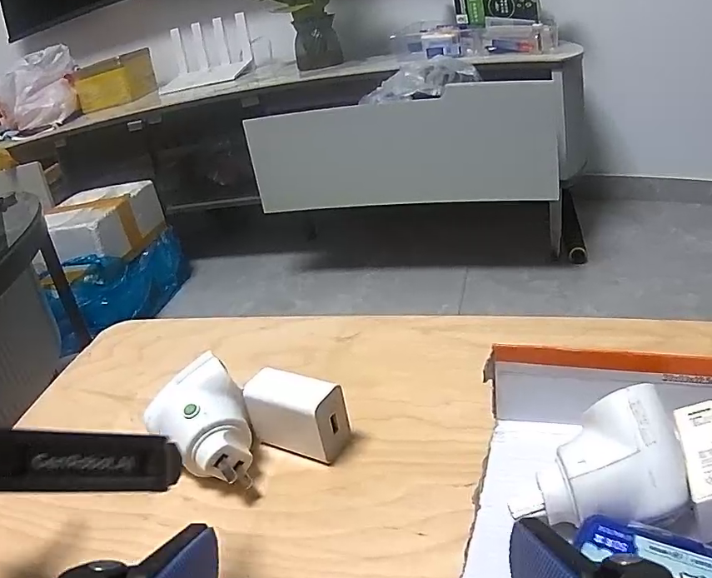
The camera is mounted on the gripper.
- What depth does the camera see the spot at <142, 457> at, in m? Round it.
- From where the picture was taken, the spot at <142, 457> is about 0.21 metres away.
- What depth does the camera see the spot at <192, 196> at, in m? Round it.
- From where the picture was taken, the spot at <192, 196> is about 1.49 metres away.
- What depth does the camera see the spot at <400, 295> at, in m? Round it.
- From where the picture was taken, the spot at <400, 295> is about 1.29 metres away.
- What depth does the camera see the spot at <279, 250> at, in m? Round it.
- From where the picture was taken, the spot at <279, 250> is about 1.58 metres away.
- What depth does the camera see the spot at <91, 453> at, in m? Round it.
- From where the picture was taken, the spot at <91, 453> is about 0.20 metres away.
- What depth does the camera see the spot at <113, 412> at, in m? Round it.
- From where the picture was taken, the spot at <113, 412> is about 0.41 metres away.
